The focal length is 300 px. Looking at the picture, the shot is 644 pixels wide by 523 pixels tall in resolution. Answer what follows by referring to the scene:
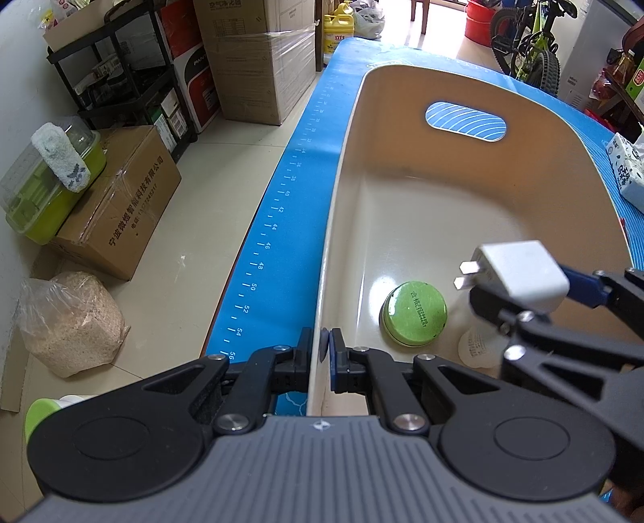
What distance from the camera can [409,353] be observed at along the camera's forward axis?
20.9 cm

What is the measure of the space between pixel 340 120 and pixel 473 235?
203mm

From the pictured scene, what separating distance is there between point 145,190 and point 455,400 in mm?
873

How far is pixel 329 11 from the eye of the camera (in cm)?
109.9

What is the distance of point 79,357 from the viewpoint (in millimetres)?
541

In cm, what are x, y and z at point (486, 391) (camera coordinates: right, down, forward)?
(4.3, 3.4, 6.6)

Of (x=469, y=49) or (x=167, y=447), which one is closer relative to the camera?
(x=167, y=447)

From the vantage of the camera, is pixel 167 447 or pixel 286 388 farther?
pixel 286 388

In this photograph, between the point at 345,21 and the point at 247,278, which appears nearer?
the point at 247,278

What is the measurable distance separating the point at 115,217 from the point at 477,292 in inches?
30.92

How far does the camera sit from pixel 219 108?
1.007m

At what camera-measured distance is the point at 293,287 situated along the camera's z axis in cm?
23.9

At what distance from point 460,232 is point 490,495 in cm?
25.8

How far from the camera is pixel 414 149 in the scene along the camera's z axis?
265mm

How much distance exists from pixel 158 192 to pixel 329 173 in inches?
27.71

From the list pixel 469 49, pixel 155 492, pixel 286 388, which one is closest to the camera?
pixel 155 492

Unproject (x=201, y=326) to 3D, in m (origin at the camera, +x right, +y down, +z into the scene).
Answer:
(-0.299, 0.155, 0.689)

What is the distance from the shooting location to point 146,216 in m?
0.752

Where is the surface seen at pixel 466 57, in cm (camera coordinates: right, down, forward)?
(86.5, -124.6, 134.3)

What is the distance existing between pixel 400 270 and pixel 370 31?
1.664 metres

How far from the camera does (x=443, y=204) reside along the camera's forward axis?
0.901 feet

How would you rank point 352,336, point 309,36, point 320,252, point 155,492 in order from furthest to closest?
point 309,36 > point 320,252 > point 352,336 > point 155,492

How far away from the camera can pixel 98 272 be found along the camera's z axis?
2.353ft
